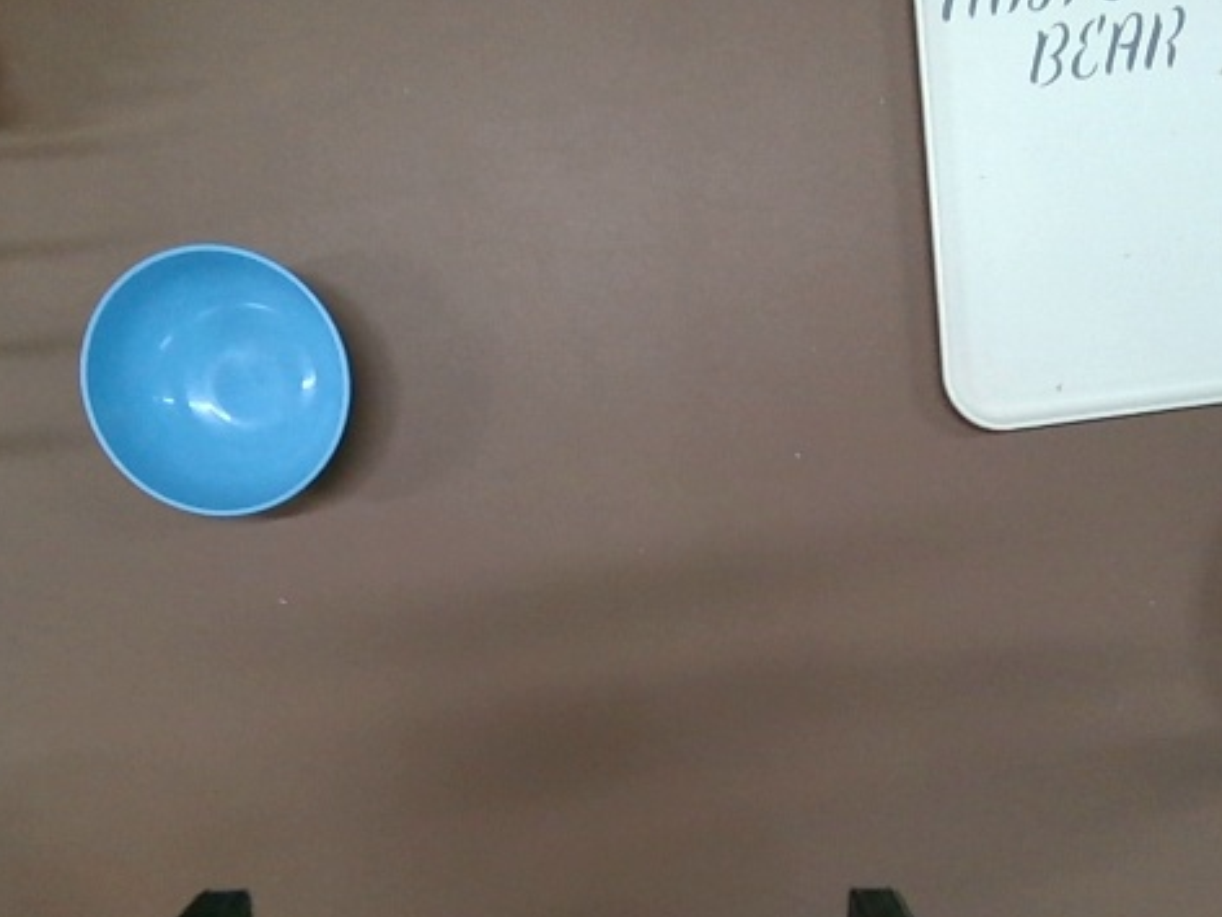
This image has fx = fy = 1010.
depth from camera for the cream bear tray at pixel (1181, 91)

527 millimeters

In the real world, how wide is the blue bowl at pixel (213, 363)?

132 millimeters

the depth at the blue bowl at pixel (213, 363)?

533 millimeters

